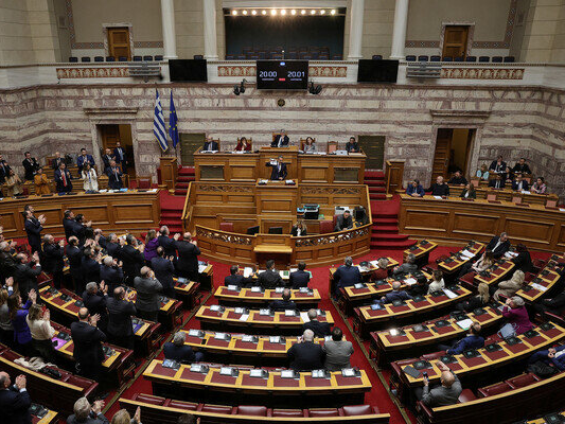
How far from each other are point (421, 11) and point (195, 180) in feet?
37.8

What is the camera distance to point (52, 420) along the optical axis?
5.01m

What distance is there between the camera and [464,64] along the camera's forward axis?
49.0 feet

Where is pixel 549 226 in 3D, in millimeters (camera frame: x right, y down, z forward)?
(7113, 382, 11456)

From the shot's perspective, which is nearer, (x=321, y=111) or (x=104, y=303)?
(x=104, y=303)

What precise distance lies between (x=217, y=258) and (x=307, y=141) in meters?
4.87

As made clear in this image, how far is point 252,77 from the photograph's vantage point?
15.4 meters

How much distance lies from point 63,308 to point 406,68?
43.2 ft

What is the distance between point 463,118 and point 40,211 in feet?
47.1

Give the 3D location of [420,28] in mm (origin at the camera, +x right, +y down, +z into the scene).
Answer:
(5568, -7440, 17264)

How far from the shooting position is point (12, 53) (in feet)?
46.2

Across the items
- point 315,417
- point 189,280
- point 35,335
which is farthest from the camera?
point 189,280

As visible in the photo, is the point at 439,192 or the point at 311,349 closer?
the point at 311,349

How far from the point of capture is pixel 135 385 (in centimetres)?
661

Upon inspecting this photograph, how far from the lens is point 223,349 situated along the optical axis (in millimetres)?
6495

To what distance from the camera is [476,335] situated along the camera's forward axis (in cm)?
644

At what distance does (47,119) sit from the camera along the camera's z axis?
15852 millimetres

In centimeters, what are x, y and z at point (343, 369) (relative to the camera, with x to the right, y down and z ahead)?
(88, 225, 607)

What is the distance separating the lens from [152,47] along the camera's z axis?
17.9 metres

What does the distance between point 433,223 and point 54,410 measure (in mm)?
10260

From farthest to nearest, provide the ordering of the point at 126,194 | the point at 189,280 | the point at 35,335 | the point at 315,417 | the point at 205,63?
the point at 205,63 → the point at 126,194 → the point at 189,280 → the point at 35,335 → the point at 315,417

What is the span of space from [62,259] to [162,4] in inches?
423

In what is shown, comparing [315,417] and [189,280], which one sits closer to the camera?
[315,417]
